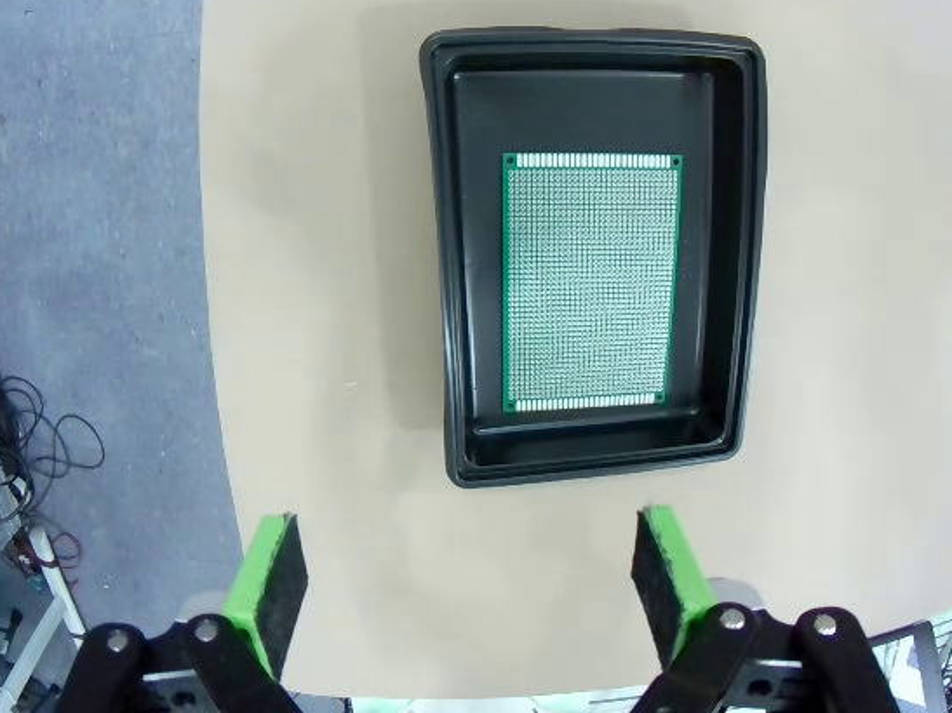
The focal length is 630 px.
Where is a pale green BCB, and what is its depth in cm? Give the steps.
Location: (590, 280)
Endpoints: (503, 282), (676, 282)
Apparent size = 676 − 503 = 173 px
True size ≈ 8.0 cm
Depth = focal length × true size / apparent size = 630 × 8.0 / 173 = 29.1 cm
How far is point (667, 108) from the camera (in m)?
0.25
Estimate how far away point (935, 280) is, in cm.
28.7
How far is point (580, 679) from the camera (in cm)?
36.8
